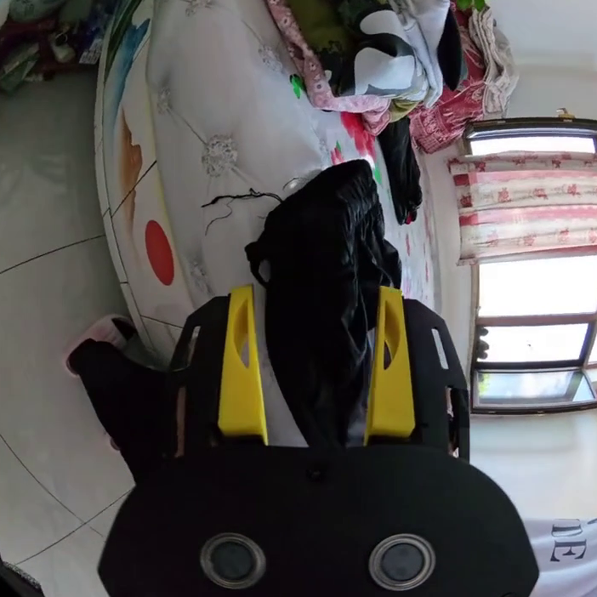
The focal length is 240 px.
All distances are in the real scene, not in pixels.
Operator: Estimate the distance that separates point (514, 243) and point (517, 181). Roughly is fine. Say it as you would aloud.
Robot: Forty-nine centimetres.
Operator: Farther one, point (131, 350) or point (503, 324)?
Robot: Point (503, 324).
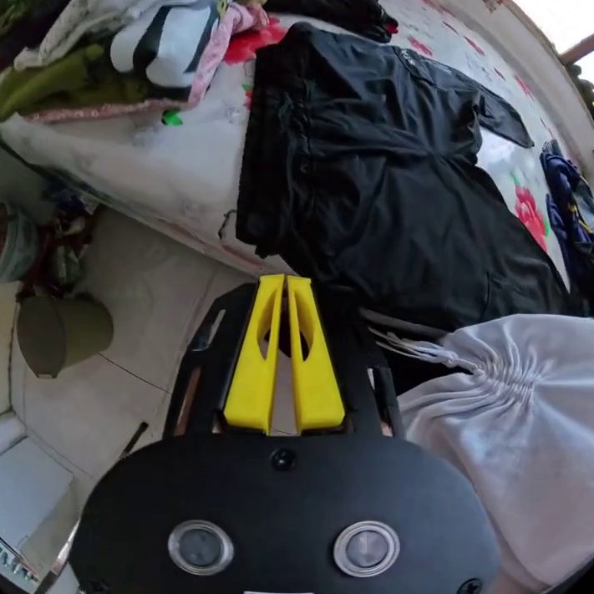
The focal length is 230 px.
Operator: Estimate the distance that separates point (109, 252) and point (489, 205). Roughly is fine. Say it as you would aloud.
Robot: One hundred twenty-nine centimetres.
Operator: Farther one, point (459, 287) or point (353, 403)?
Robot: Point (459, 287).
